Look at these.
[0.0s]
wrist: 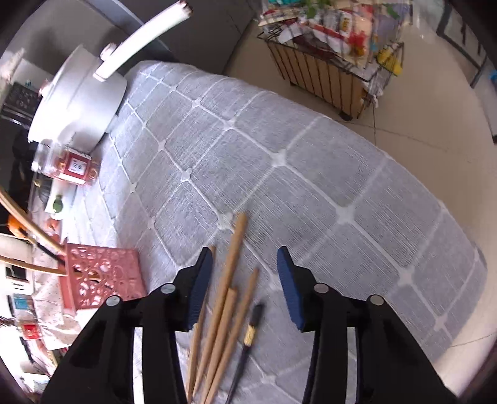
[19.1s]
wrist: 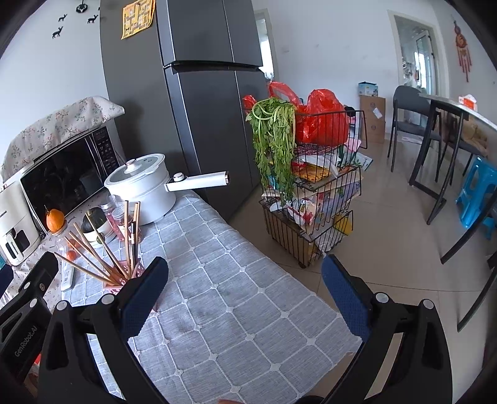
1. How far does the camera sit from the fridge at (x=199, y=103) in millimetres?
approximately 665mm
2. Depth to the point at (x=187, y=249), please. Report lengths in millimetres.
approximately 480mm
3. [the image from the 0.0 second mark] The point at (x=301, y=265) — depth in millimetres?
approximately 136mm
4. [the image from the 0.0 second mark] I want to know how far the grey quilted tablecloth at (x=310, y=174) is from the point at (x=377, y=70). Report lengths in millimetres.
approximately 315mm
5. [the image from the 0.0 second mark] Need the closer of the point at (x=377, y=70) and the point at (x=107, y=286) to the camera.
the point at (x=107, y=286)
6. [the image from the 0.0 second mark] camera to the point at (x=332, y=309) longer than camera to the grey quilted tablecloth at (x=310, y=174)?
no
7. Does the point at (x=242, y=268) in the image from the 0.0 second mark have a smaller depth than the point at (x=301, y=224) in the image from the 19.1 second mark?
yes
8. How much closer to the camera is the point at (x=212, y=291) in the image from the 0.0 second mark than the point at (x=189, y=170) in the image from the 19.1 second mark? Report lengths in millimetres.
616mm
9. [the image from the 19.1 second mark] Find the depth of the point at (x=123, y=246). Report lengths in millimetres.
approximately 512mm
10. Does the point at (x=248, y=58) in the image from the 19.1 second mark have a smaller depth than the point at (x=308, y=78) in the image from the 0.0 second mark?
no
